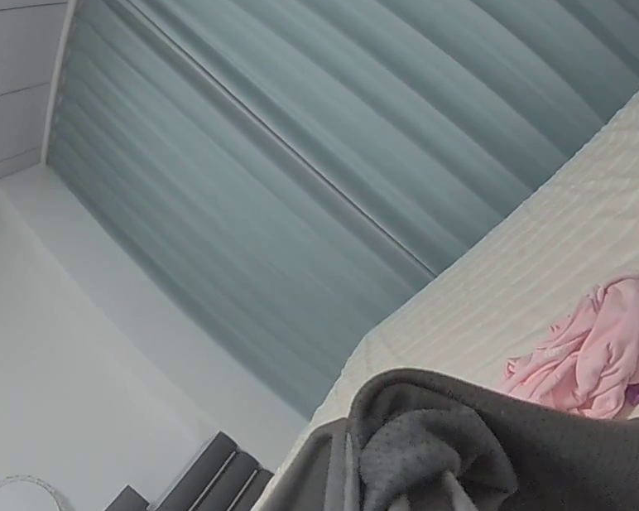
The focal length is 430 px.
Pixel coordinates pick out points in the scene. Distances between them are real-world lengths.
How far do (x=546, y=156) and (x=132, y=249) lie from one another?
106.78 inches

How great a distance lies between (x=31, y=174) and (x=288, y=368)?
2.419 meters

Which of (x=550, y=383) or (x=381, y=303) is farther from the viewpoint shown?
(x=381, y=303)

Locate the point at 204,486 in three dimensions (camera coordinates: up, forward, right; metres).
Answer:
(-1.392, 2.418, -0.701)

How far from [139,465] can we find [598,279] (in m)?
2.890

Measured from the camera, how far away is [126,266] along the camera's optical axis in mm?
2972

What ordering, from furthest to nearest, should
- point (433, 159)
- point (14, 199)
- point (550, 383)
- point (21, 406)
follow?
point (14, 199) → point (21, 406) → point (433, 159) → point (550, 383)

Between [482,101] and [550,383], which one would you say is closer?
[550,383]

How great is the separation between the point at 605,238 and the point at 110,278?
2.951 metres

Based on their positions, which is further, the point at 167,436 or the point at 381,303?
the point at 167,436

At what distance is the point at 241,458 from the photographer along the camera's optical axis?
8.634 feet

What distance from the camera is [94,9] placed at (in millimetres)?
2115

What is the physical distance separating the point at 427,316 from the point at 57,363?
259.9 centimetres

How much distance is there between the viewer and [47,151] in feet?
9.706

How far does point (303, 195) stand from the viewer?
6.825ft

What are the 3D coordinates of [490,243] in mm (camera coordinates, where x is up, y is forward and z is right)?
(33, 1318, 551)

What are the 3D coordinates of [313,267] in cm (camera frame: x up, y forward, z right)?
(-6.2, 227.3, -3.3)

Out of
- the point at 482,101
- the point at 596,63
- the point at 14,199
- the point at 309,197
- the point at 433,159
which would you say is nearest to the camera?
the point at 596,63

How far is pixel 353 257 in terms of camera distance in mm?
2120

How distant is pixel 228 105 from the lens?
6.608 ft

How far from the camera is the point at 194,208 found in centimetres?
247.8

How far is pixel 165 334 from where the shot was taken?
285.3 centimetres

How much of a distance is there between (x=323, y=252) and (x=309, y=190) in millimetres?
337
